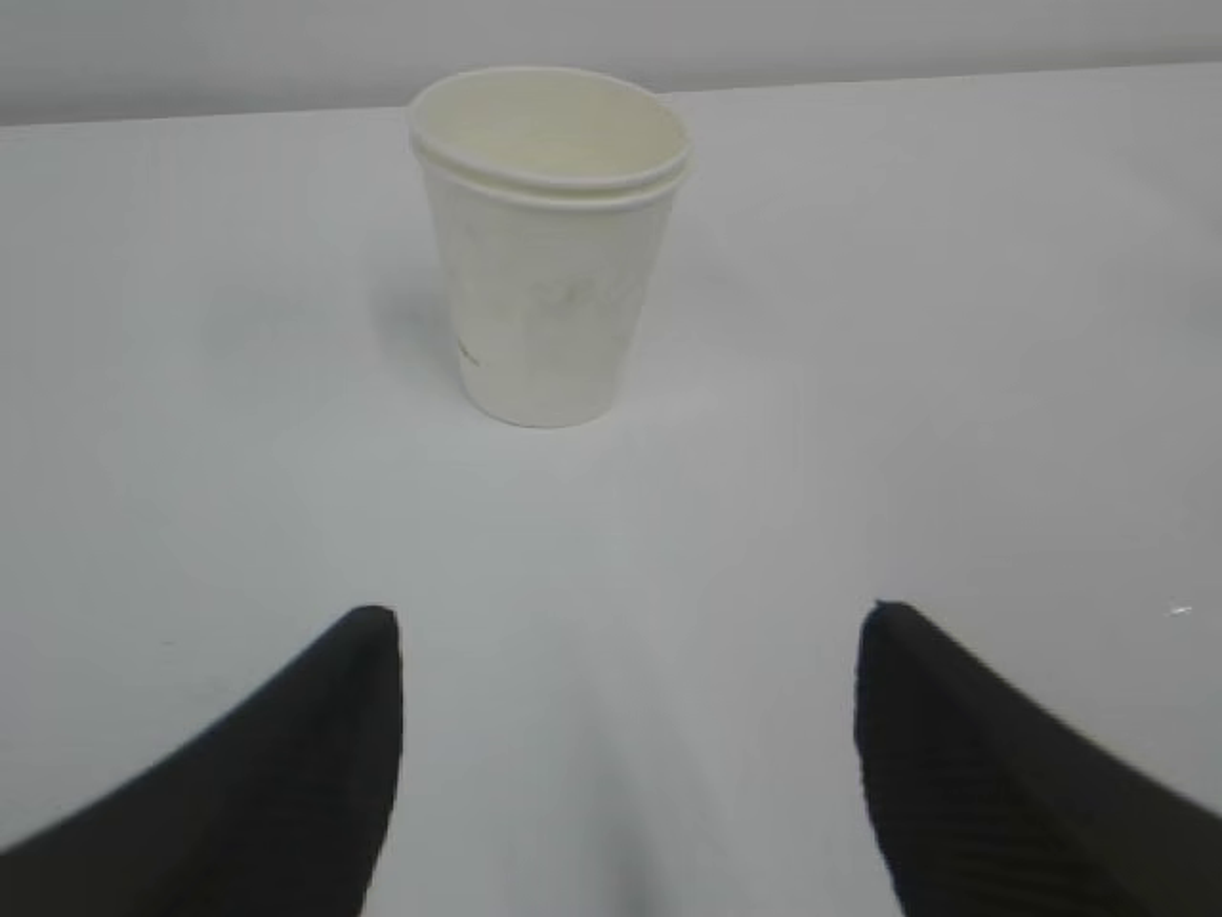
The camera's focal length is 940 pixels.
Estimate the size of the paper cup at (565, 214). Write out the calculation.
Real span: about 10.5 cm
Edge pixels: (533, 67), (608, 410)
Span in pixels = sqrt((608 - 533)^2 + (410 - 67)^2) = 351 px
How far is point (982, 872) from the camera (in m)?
0.08
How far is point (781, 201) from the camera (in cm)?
42.0
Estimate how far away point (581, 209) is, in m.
0.23
